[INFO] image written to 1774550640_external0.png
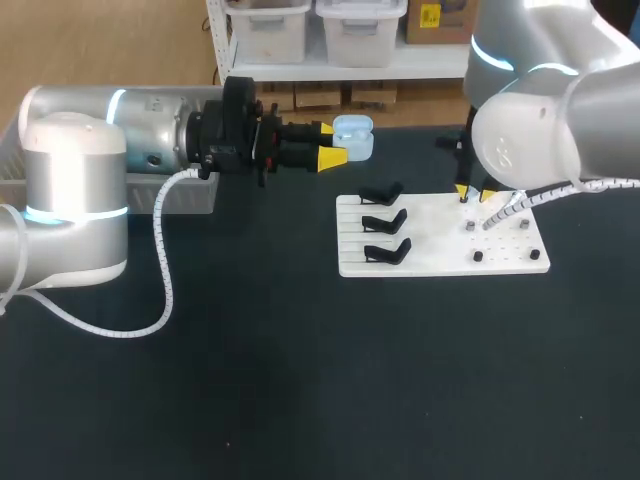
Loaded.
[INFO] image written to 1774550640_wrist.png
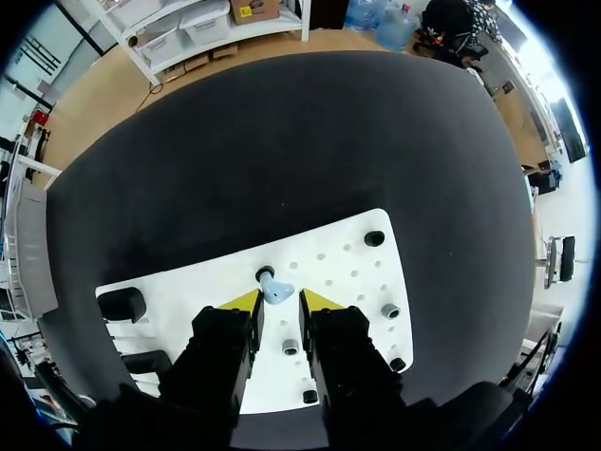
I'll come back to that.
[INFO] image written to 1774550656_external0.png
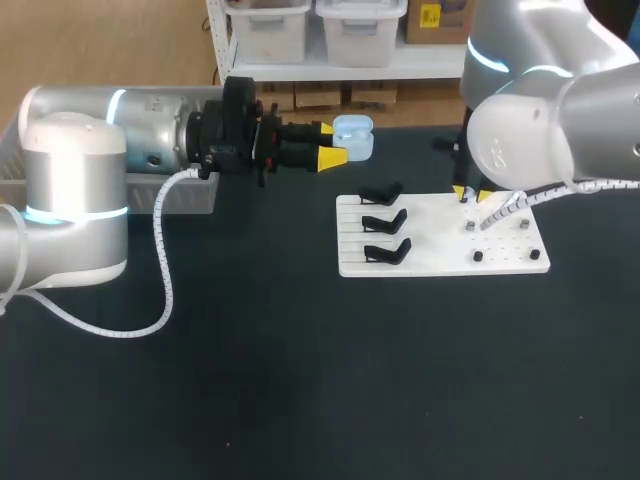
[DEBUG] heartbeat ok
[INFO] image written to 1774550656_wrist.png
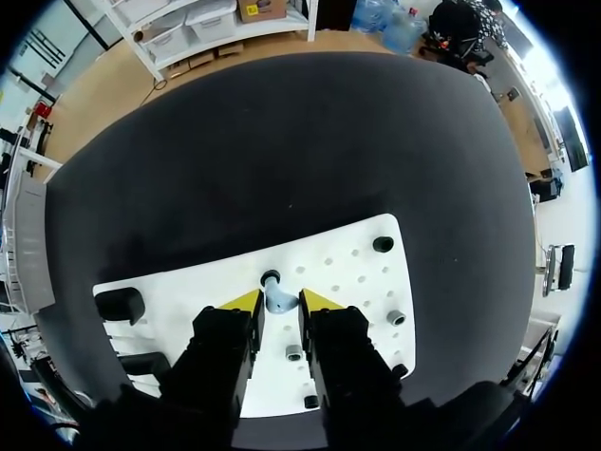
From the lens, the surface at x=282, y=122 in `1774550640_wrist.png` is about fifteen centimetres away.
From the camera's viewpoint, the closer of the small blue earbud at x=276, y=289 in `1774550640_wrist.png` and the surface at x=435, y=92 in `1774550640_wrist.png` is the small blue earbud at x=276, y=289 in `1774550640_wrist.png`.
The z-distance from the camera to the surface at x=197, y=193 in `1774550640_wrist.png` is fifteen centimetres.
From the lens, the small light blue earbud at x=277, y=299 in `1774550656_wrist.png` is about ten centimetres away.
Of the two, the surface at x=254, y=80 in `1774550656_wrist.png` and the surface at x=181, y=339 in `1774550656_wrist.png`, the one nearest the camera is the surface at x=181, y=339 in `1774550656_wrist.png`.
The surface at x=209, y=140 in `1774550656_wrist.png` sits fourteen centimetres from the camera.
